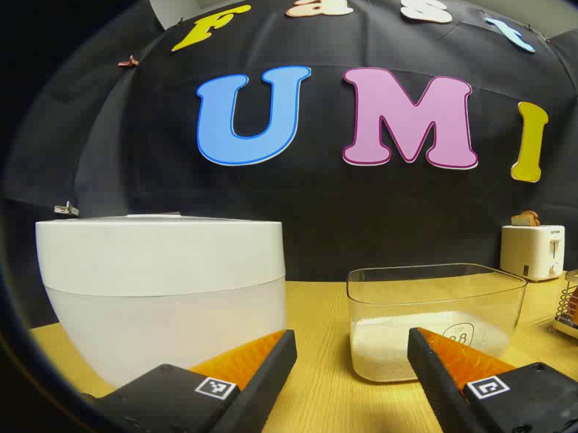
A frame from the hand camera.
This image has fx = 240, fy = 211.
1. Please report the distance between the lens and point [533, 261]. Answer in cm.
Point [533, 261] sits about 34.4 cm away.
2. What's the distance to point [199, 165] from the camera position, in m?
Depth: 0.626 m.
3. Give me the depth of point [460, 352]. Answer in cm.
It's 7.8 cm away.
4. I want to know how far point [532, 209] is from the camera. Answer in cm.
Point [532, 209] sits about 42.5 cm away.
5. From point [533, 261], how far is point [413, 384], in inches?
About 21.0 in, straight-line.
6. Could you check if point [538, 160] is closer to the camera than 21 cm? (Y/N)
N
